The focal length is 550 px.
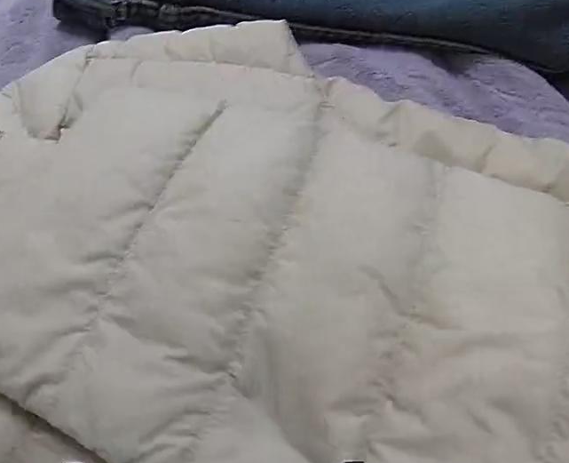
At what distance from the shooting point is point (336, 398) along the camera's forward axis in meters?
0.130

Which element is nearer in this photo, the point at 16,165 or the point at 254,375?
the point at 254,375

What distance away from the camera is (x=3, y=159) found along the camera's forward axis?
0.621ft

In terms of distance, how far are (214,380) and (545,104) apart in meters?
0.187

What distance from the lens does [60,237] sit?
16.4 centimetres

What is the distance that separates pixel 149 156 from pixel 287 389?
8.8 centimetres

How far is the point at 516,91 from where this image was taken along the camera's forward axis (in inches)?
8.88

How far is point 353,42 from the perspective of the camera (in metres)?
0.253

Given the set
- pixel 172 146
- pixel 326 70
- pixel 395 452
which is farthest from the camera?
pixel 326 70

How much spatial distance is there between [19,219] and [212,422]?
0.324ft

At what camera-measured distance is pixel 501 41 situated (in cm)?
23.3

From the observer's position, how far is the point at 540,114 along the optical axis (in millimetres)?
219

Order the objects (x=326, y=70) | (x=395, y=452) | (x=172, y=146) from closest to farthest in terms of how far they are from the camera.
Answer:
(x=395, y=452) → (x=172, y=146) → (x=326, y=70)

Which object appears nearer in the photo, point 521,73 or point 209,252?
point 209,252

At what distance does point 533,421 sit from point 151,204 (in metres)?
0.125

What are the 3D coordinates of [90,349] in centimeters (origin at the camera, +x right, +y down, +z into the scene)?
(-5.5, 3.3, 14.5)

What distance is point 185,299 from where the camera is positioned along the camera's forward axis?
0.147 m

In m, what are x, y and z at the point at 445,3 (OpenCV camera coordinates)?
(0.078, -0.111, 0.237)

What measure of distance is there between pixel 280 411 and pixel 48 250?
0.293 ft

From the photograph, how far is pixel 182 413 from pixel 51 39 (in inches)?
10.86

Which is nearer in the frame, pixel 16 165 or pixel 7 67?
pixel 16 165

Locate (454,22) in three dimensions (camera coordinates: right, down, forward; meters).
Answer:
(0.081, -0.100, 0.235)

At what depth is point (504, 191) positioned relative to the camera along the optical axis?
0.160 m
